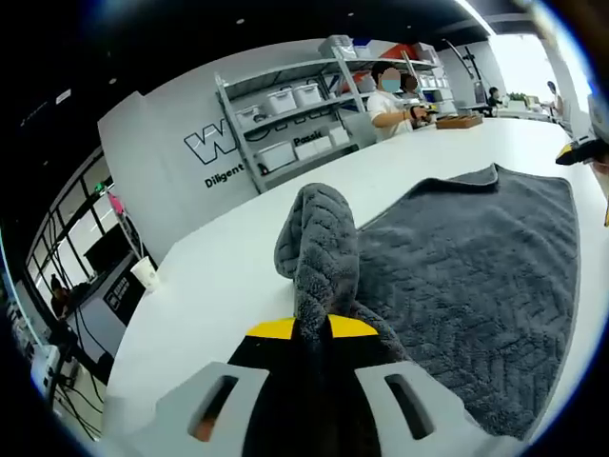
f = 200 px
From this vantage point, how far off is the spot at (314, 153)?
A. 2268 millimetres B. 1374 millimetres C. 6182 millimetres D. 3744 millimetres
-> A
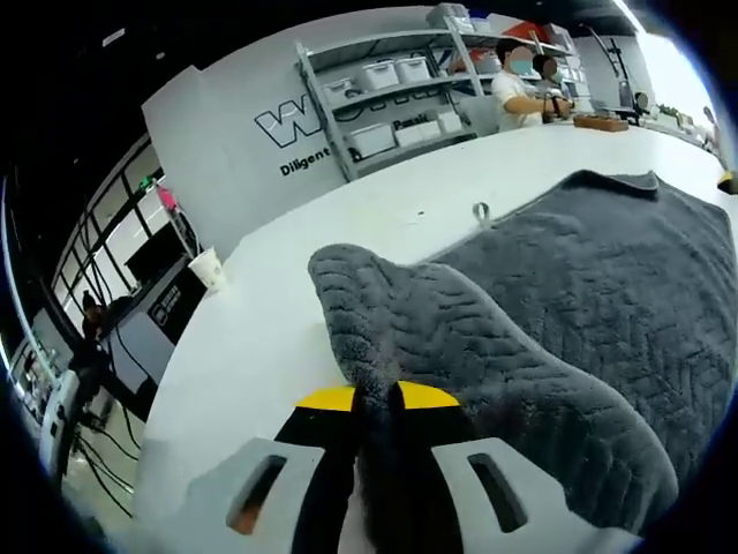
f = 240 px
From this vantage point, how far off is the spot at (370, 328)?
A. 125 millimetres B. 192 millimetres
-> A
